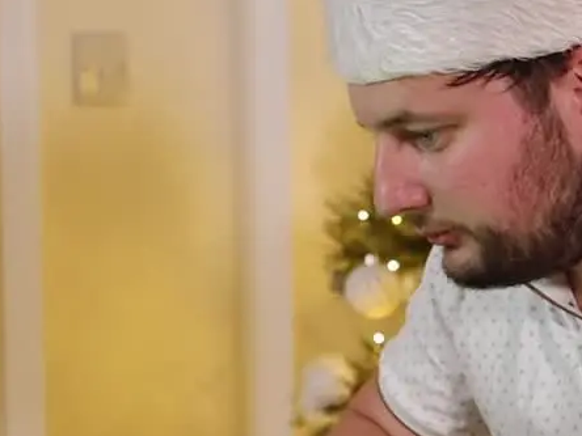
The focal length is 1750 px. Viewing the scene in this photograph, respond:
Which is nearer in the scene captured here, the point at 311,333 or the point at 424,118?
the point at 424,118

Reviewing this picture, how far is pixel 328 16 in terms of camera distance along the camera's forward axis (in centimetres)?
148

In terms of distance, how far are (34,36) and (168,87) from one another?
0.29 m

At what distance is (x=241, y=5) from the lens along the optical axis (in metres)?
3.06

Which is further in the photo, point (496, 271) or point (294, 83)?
point (294, 83)

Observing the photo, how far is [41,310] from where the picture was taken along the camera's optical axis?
2838 millimetres

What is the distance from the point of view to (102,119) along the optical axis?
9.77 feet

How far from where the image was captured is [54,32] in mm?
2917

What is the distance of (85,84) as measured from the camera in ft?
9.69

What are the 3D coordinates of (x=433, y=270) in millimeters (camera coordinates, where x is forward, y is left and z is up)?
(1725, -140, -52)

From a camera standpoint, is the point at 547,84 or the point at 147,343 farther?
the point at 147,343

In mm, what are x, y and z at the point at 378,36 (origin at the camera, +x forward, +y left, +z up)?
(1398, -69, 145)

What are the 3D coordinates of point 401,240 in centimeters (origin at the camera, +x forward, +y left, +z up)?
(271, -17, -3)

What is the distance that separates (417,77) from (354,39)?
0.21 feet

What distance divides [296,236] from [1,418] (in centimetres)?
62

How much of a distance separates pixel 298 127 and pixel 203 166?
0.18 meters

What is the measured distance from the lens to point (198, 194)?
3057 millimetres

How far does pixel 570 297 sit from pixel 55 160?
1.57m

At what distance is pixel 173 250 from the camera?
306cm

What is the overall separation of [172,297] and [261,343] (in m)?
0.17

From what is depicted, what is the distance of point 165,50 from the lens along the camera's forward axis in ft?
9.89
